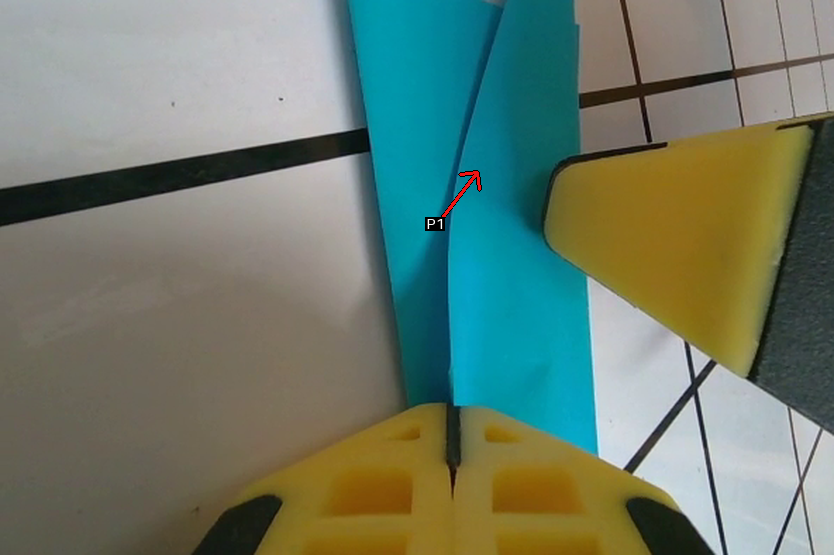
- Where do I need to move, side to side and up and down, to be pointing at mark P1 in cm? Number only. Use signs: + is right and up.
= +0, +3
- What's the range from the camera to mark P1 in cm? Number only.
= 11
